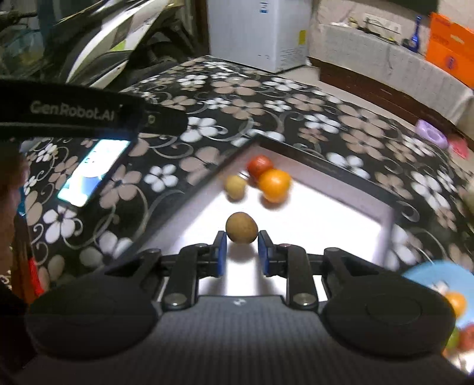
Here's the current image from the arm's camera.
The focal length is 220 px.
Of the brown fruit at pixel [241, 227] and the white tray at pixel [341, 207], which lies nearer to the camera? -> the brown fruit
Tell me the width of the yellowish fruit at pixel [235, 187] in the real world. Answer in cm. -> Maybe 2.3 centimeters.
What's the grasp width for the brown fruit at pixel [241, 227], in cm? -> Probably around 2.2 centimeters.
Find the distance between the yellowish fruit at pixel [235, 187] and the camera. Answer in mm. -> It's about 222 millimeters away.
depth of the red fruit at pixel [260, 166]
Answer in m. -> Depth: 0.231 meters.
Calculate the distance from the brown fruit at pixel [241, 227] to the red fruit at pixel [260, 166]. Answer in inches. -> approx 3.9 inches
